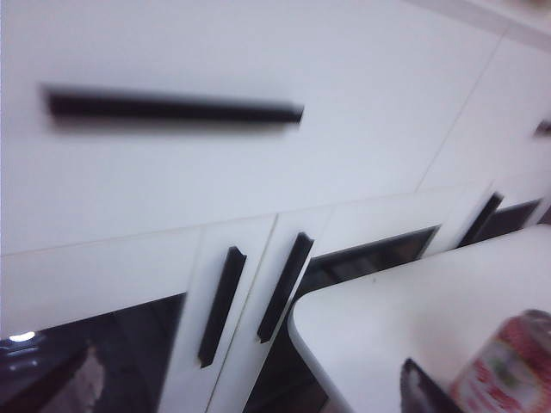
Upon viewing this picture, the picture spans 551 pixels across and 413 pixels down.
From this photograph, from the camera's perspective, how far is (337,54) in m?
0.261

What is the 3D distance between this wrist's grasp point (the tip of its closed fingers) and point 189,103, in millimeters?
156

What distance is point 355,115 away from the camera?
0.308 m

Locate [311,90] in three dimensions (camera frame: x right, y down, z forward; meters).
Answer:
(0.019, -0.080, 0.267)

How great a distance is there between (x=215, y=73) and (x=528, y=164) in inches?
22.53

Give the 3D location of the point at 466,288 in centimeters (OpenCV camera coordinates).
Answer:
(24.2, 10.7, 51.8)

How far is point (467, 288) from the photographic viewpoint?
0.519 metres

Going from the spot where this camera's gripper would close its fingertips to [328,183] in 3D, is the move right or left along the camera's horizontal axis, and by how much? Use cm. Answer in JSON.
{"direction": "right", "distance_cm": 4.9}

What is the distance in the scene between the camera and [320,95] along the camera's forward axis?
0.274m

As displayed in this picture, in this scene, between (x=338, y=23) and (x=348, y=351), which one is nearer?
(x=338, y=23)

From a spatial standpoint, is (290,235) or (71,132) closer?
(71,132)

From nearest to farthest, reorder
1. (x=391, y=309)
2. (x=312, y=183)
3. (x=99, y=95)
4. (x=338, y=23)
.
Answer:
1. (x=99, y=95)
2. (x=338, y=23)
3. (x=312, y=183)
4. (x=391, y=309)

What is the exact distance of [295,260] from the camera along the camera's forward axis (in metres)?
0.366

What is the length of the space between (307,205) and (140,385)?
231 millimetres

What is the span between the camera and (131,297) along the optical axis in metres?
0.285

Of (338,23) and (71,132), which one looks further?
(338,23)

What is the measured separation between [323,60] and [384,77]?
67 millimetres

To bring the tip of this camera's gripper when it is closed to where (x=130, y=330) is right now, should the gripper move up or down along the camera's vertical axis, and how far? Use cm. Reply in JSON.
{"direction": "down", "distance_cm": 6.0}

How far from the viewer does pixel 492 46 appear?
0.357 m

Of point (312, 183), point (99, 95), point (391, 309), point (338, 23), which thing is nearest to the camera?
point (99, 95)

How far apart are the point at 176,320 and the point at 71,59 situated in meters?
0.228

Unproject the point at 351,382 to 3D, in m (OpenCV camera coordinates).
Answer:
(0.060, 0.153, 0.342)

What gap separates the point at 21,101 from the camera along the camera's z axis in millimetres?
174

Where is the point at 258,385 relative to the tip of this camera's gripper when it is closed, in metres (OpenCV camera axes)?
(-0.023, 0.201, 0.433)

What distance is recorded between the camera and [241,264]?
31.3 cm

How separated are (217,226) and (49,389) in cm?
21.6

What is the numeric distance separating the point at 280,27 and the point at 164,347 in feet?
0.922
